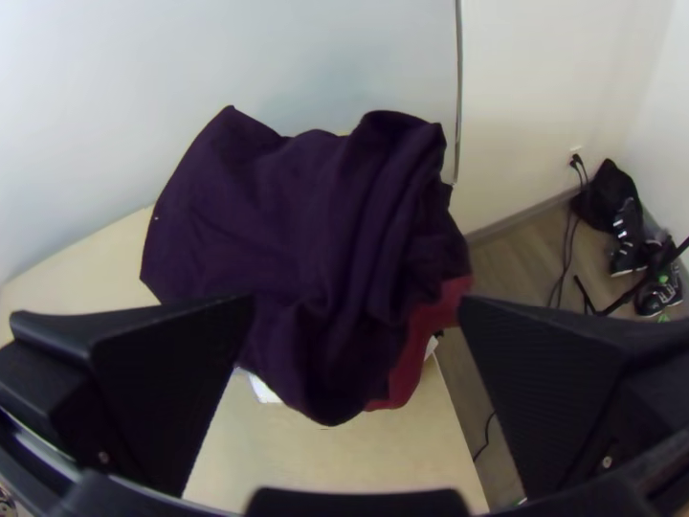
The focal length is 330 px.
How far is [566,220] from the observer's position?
4.158ft

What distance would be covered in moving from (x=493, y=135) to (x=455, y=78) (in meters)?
0.25

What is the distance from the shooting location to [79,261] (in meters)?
0.56

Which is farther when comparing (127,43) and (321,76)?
(321,76)

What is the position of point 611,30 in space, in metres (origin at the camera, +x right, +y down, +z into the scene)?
(0.737, -0.599, 0.501)

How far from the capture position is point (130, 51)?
363 millimetres

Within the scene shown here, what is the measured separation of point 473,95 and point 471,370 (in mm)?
937

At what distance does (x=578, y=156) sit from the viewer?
3.210 ft

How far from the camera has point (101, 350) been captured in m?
0.04

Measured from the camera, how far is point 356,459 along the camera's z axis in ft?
1.03

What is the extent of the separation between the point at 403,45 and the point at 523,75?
0.35 m

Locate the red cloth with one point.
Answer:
(411, 359)

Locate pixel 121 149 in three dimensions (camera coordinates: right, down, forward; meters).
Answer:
(-0.443, -0.197, 0.511)

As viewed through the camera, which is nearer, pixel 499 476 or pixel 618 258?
pixel 499 476

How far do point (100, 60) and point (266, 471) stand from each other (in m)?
0.64

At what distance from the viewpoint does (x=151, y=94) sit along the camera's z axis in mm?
445

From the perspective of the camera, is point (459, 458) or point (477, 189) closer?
point (459, 458)

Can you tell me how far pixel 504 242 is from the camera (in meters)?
1.30
